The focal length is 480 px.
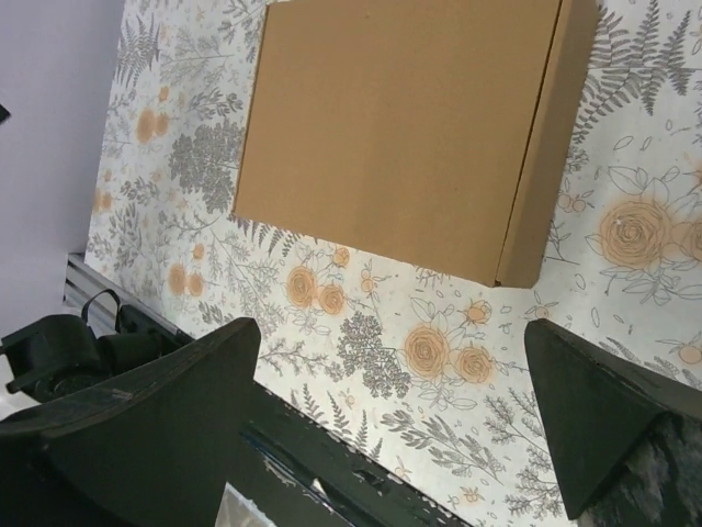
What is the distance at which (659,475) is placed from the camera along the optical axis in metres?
0.071

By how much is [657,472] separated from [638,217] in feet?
0.814

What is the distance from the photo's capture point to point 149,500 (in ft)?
0.291

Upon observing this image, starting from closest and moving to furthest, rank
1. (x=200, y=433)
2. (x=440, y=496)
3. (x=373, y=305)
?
(x=200, y=433) → (x=440, y=496) → (x=373, y=305)

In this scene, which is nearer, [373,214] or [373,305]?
[373,214]

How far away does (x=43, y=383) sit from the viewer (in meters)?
0.487

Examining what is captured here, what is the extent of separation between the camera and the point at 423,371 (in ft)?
1.216

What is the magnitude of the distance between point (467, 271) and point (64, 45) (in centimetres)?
71.5

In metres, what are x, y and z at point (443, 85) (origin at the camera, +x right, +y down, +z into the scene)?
(0.058, -0.112, 0.293)

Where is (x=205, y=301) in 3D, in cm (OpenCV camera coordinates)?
(-16.5, 4.3, 55.9)

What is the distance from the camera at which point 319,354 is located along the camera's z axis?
442mm

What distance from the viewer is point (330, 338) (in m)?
0.435

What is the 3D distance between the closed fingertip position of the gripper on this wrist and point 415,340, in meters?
0.235

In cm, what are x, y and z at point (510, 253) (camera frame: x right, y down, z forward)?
(9.2, -0.6, 26.6)

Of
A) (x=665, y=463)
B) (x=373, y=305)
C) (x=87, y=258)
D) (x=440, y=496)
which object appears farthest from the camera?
(x=87, y=258)

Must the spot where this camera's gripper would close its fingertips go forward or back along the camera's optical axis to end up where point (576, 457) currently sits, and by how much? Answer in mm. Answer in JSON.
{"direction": "back", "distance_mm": 44}

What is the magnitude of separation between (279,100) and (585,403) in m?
0.353

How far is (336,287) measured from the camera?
432 mm

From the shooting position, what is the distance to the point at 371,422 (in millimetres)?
402

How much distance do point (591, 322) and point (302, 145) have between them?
0.246m

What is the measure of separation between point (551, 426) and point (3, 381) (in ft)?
1.741

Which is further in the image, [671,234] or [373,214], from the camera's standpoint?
[373,214]

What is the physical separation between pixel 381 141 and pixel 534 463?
0.801ft

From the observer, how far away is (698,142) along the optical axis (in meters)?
0.256

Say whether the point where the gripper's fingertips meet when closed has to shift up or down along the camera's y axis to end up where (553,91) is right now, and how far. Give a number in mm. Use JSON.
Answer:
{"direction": "up", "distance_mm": 116}

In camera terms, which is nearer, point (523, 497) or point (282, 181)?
point (523, 497)

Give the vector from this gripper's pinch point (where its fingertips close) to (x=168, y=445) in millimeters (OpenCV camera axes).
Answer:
(-48, 15, -54)
